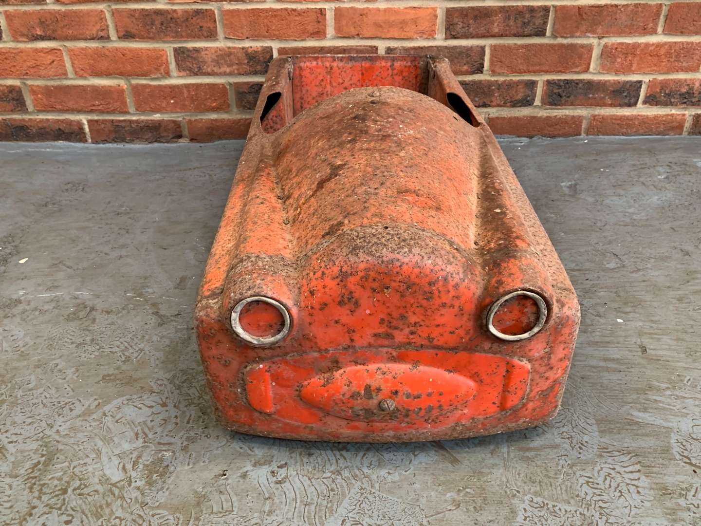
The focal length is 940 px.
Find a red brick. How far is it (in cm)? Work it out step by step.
Pixel: (275, 23)
Edges: (224, 23), (325, 23)
Apparent size = 325 - 224 = 101 px
Physical size ≈ 21.5 cm
Depth = focal length · physical size / apparent size = 940 · 21.5 / 101 = 200.1 cm
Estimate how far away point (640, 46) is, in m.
2.013
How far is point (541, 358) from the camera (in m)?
1.240
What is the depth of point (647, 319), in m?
1.524
